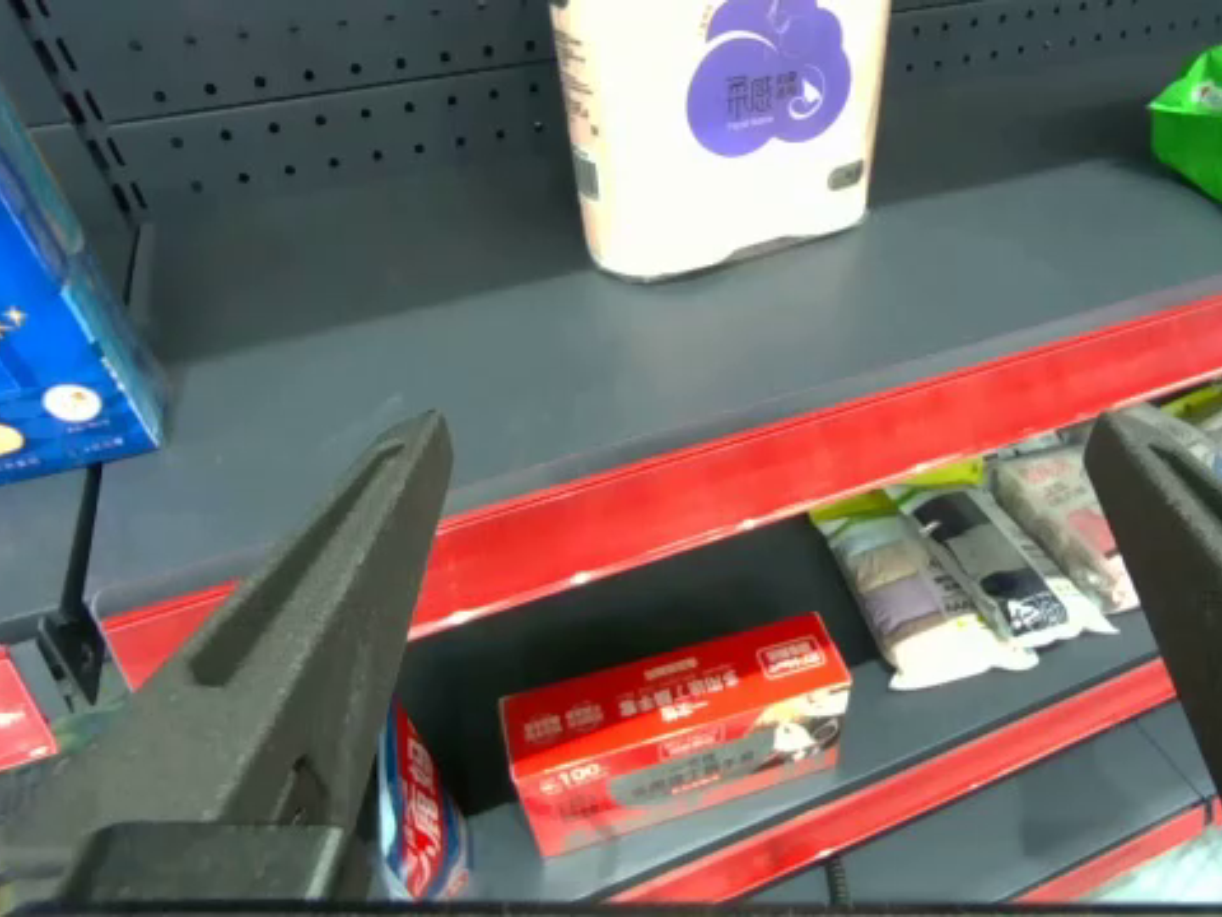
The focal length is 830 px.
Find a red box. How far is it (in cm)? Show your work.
Pixel: (647, 739)
Endpoints: (516, 780), (849, 685)
Span in pixels = √((849 − 516)² + (780 − 685)²) = 346 px
Actual span ≈ 23.8 cm
Depth = focal length × actual span / span in pixels = 830 × 23.8 / 346 = 57.1 cm
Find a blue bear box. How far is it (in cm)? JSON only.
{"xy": [26, 368], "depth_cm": 29.2}
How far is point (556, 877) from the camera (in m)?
0.621
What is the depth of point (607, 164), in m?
0.379
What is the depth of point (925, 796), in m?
0.686
